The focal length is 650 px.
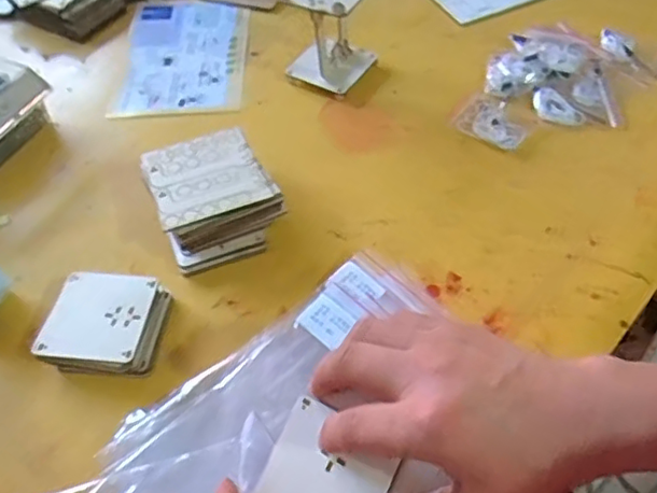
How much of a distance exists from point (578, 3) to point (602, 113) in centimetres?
21.4

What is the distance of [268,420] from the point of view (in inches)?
17.59

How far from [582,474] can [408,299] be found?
0.207m

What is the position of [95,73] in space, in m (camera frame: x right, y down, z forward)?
(-0.256, -0.190, 0.710)

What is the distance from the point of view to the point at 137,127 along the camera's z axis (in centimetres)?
65.2

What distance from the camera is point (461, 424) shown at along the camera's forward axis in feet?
0.964

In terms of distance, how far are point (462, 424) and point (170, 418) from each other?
0.233m

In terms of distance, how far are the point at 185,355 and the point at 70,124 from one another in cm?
30.8

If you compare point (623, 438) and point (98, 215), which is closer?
point (623, 438)

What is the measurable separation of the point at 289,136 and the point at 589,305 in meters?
0.315

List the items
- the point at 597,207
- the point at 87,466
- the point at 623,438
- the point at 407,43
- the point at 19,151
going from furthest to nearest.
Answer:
the point at 407,43, the point at 19,151, the point at 597,207, the point at 87,466, the point at 623,438

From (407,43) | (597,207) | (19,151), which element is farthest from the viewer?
(407,43)

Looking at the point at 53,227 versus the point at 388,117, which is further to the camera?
the point at 388,117

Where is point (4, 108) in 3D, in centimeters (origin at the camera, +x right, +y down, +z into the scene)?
(-30.1, -12.9, 60.1)

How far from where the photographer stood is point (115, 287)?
49.4cm

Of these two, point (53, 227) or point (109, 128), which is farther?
point (109, 128)

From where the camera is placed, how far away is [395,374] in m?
0.320

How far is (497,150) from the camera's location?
0.592 metres

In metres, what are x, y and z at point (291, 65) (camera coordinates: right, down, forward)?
(-0.039, -0.191, 0.680)

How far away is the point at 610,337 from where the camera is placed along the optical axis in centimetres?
48.0

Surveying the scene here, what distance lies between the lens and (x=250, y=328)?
1.637 feet

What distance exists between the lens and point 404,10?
0.751 metres

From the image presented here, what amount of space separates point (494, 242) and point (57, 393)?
0.358m
